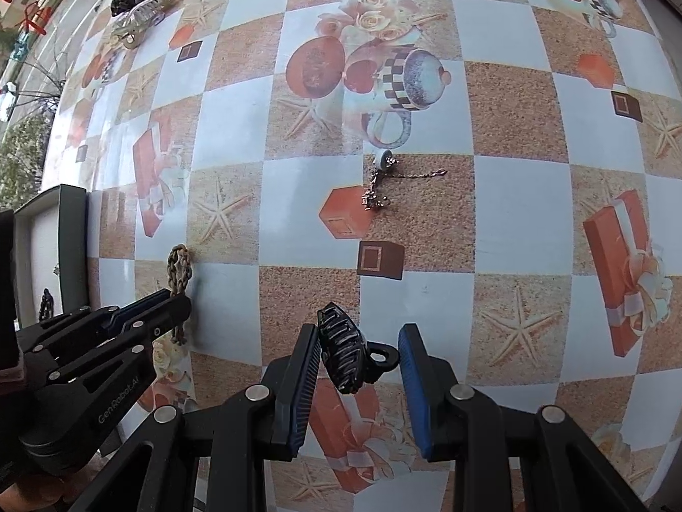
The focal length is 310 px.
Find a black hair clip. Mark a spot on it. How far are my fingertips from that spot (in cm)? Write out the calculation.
Where the fingertips would meet: pixel (360, 342), depth: about 12.9 cm
Black hair clip: pixel (347, 355), depth: about 11.5 cm
Ahead = object depth - fingertip depth = 11.5 - 12.9 = -1.4 cm
Right of the fingertips: about -0.5 cm
Down from the fingertips: about 0.1 cm
Distance = sqrt(ahead^2 + right^2 + down^2) = sqrt((-1.4)^2 + (-0.5)^2 + 0.1^2) = 1.5 cm
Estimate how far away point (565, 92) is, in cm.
15.1
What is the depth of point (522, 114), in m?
0.158
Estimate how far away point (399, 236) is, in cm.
17.5
